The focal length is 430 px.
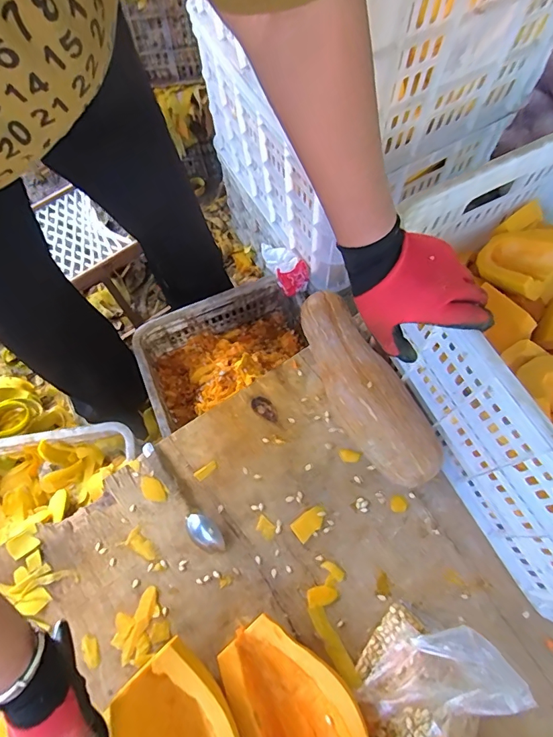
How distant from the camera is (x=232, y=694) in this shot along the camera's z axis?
529 mm

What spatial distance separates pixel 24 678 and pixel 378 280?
19.62 inches

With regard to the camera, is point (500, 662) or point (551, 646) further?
point (551, 646)

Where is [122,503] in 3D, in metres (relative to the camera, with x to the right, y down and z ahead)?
(-0.244, 0.214, 0.671)

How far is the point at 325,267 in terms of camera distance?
84.0cm

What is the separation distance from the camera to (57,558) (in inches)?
25.53

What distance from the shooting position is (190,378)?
937 mm

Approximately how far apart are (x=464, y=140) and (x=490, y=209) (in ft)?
0.441

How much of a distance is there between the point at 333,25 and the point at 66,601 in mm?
750

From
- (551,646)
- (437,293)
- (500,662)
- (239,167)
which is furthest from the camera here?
(239,167)

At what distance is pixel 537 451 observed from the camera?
16.45 inches

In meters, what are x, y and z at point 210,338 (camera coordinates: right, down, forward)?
(-0.156, -0.071, 1.001)

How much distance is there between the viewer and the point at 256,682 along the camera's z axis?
0.554m

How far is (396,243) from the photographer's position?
42.2 cm

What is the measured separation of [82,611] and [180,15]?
48.95 inches

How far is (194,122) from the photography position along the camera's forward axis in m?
1.200

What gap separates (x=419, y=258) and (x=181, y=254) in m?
0.569

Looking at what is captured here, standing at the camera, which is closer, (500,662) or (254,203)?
(500,662)

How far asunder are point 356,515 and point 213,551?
0.740 feet

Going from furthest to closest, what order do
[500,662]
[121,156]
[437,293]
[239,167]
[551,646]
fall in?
[239,167]
[121,156]
[551,646]
[500,662]
[437,293]

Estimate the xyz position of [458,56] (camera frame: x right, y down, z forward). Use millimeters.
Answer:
(214, -366, 503)

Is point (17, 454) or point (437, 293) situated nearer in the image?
point (437, 293)

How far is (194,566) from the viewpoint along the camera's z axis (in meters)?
0.634
